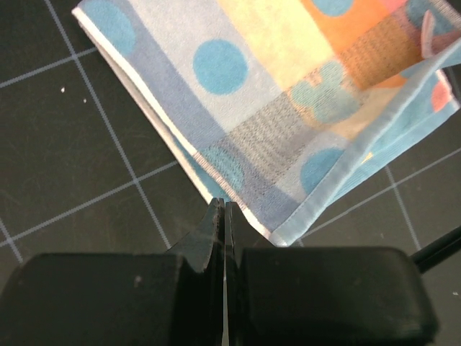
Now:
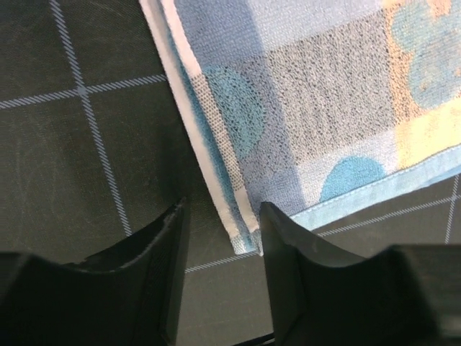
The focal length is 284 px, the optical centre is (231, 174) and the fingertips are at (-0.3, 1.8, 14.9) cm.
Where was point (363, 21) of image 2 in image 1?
[274, 101]
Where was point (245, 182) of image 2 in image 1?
[247, 205]
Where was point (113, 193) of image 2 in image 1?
[161, 233]
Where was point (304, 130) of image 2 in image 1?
[267, 164]
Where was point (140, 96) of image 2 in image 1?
[166, 175]
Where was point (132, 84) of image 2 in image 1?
[161, 170]
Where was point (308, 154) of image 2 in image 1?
[278, 174]
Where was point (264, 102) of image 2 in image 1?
[236, 158]
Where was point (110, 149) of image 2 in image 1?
[156, 209]
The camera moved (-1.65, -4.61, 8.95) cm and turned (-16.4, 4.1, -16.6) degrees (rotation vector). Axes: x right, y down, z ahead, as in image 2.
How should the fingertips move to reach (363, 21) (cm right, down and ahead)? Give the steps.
Same point in image 1: (274, 101)
Lens distortion: small
Without the rotation = (274, 101) rotated by (16.4, -4.1, 16.6) degrees = (291, 22)
Shift in x = 291 - 363 = -72 px
Pixels from centre = 291 - 231 = 60 px
Depth = (focal length * move right - pixels from centre * move ahead) / shift = (284 * (-1.65) - 60 * 8.95) / (-72) = (-468.6 - 537) / (-72) = -1005.6 / (-72) = 14.0 cm
Right of the camera = (x - centre x) * depth / focal length = (363 - 231) * 14.0 / 284 = 6.5 cm
Down from the camera = (y - centre y) * depth / focal length = (21 - 174) * 14.0 / 284 = -7.5 cm
Offset = (right, down, depth) - fingertips = (6.5, -7.5, 14.0) - (-0.3, 1.8, 14.9) = (6.8, -9.3, -0.9) cm
Between the fingers? no
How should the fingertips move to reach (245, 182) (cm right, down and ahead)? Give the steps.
Same point in image 1: (247, 205)
Lens distortion: small
Without the rotation = (247, 205) rotated by (16.4, -4.1, 16.6) degrees = (229, 125)
Shift in y = 125 - 182 = -57 px
Pixels from centre = 125 - 174 = -49 px
Depth = (focal length * move down - pixels from centre * move ahead) / shift = (284 * (-4.61) - (-49) * 8.95) / (-57) = (-1309.24 - (-438.55)) / (-57) = -870.69 / (-57) = 15.3 cm
Right of the camera = (x - centre x) * depth / focal length = (245 - 231) * 15.3 / 284 = 0.8 cm
Down from the camera = (y - centre y) * depth / focal length = (182 - 174) * 15.3 / 284 = 0.4 cm
Offset = (right, down, depth) - fingertips = (0.8, 0.4, 15.3) - (-0.3, 1.8, 14.9) = (1.1, -1.4, 0.4) cm
Between the fingers? maybe
